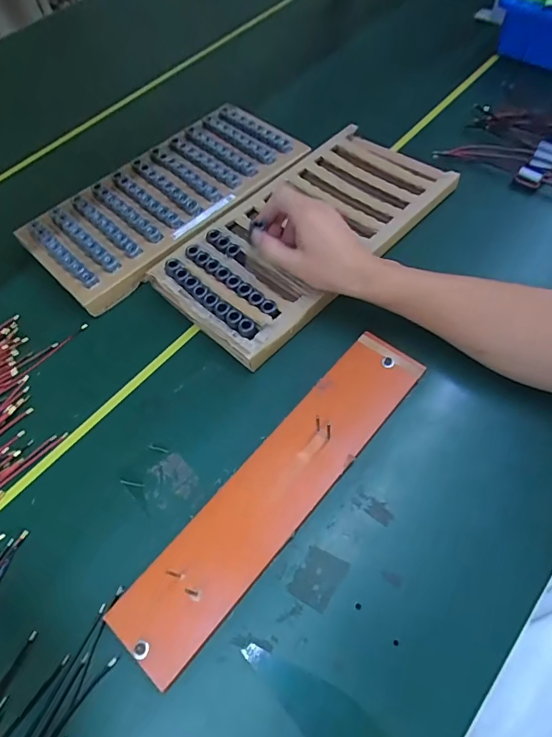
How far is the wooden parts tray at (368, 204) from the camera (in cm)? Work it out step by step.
Opposite edges: (198, 326), (391, 148)
Real size ≈ 31.1 cm
Size in pixels = √((391 − 198)² + (326 − 148)²) = 263 px
Focal length ≈ 450 px
Distance = focal length × real size ÷ size in pixels = 450 × 31.1 ÷ 263 = 53.2 cm
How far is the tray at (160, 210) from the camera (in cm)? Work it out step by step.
Opposite edges: (56, 280), (262, 119)
Real size ≈ 33.7 cm
Size in pixels = √((262 − 56)² + (280 − 119)²) = 261 px
Distance = focal length × real size ÷ size in pixels = 450 × 33.7 ÷ 261 = 58.1 cm
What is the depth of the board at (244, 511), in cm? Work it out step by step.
Opposite edges: (392, 345), (131, 656)
Real size ≈ 35.5 cm
Size in pixels = √((392 − 131)² + (656 − 345)²) = 406 px
Distance = focal length × real size ÷ size in pixels = 450 × 35.5 ÷ 406 = 39.3 cm
